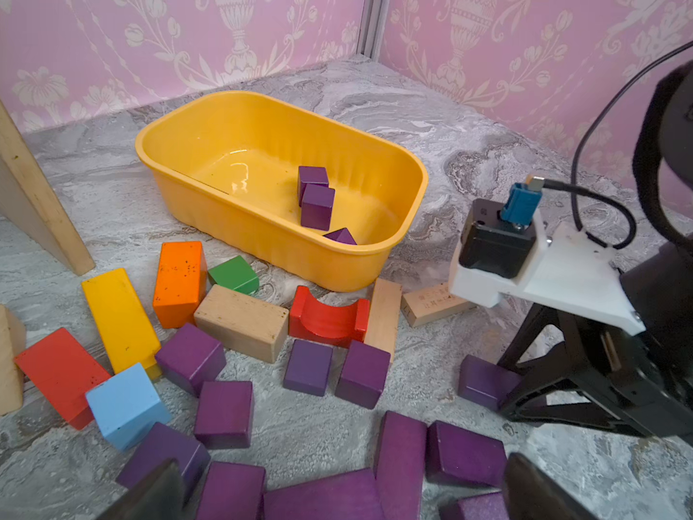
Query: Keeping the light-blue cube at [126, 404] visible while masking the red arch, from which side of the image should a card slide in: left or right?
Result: right
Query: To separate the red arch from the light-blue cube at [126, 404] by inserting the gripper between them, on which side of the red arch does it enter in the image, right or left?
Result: left
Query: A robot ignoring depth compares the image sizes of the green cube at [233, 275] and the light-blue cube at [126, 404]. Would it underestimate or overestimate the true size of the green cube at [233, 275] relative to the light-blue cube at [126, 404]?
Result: underestimate
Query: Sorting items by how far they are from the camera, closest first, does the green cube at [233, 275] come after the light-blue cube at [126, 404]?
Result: yes
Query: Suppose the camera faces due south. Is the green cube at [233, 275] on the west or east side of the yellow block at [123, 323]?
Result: west
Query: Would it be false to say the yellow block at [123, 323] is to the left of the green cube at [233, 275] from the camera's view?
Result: no
